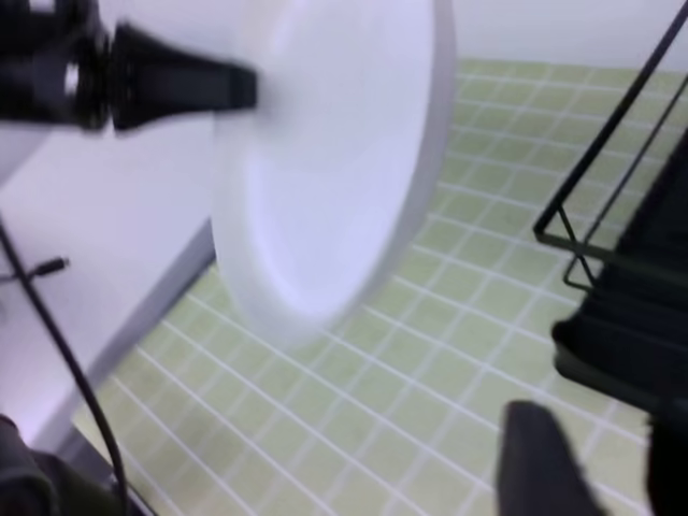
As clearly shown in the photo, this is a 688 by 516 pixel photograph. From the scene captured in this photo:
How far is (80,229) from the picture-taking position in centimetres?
88.4

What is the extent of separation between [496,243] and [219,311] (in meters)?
0.298

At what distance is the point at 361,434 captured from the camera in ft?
1.758

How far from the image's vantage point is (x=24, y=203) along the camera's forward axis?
1006mm

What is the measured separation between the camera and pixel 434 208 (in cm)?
65.0

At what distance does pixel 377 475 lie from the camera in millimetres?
512

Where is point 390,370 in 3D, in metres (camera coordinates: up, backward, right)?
(-0.080, -0.559, 0.050)

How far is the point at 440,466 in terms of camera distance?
0.492m

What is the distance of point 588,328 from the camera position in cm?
49.6

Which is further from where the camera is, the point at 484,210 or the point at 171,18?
the point at 171,18

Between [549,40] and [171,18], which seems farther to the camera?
[171,18]

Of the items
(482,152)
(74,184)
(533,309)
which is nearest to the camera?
(533,309)

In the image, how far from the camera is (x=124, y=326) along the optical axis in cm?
71.5

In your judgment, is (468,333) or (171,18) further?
(171,18)

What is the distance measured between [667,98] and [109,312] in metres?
0.605

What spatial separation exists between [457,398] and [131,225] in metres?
0.497

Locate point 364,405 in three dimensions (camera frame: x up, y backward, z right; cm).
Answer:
(-10.9, -55.0, 2.8)

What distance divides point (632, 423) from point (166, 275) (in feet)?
1.626

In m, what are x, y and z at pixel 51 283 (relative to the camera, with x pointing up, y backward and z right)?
(-0.008, -0.836, -0.356)

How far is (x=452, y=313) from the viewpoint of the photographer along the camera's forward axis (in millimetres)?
563

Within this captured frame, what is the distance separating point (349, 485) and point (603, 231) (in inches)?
11.53

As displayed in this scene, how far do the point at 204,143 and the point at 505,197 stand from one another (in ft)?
1.387

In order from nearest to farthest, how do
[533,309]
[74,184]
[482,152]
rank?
[533,309]
[482,152]
[74,184]
